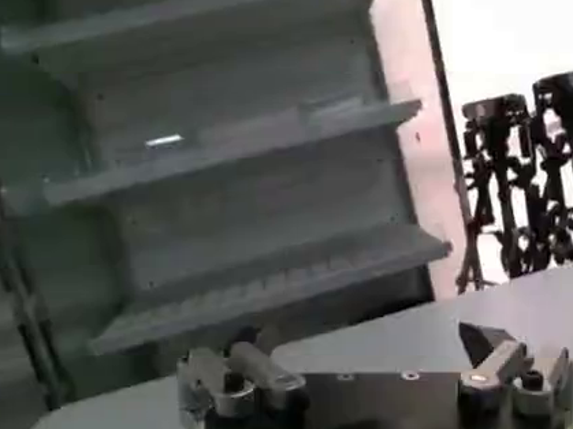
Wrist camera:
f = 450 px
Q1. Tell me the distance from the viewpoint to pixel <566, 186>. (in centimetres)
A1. approximately 127.5 centimetres

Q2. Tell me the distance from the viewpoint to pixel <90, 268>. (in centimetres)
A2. approximately 124.2 centimetres

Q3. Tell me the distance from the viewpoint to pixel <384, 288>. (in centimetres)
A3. approximately 142.0 centimetres

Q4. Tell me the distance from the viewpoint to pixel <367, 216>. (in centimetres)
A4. approximately 143.2 centimetres

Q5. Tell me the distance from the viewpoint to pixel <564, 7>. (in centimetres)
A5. approximately 160.5 centimetres

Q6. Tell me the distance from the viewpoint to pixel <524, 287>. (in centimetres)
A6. approximately 57.5 centimetres

